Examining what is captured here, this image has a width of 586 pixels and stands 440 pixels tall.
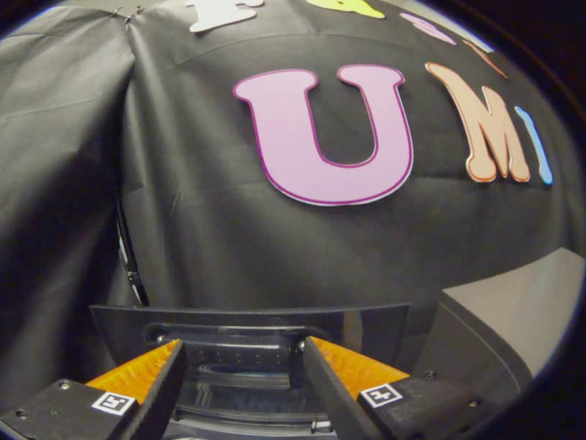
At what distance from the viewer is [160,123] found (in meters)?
0.365

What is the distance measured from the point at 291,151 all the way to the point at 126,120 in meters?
0.323

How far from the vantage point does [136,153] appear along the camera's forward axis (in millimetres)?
346

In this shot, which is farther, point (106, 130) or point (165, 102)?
point (165, 102)

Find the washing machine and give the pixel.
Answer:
[249, 372]

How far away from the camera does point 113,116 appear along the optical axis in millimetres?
314

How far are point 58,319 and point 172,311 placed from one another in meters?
0.239

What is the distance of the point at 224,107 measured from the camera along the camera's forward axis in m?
0.378

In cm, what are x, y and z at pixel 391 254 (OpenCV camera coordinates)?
(17.9, 6.5, 39.9)

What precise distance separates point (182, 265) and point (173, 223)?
0.090 metres

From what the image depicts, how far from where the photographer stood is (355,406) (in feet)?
0.197

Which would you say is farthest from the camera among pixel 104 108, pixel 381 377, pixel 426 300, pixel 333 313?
pixel 426 300

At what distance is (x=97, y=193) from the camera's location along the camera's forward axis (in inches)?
12.08

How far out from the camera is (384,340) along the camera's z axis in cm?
18.4

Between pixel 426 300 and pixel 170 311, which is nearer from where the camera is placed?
pixel 170 311

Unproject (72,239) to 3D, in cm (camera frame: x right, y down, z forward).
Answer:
(-33.9, 2.4, 25.0)

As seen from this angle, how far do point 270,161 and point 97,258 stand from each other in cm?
35.8

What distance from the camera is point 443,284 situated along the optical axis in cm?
39.4
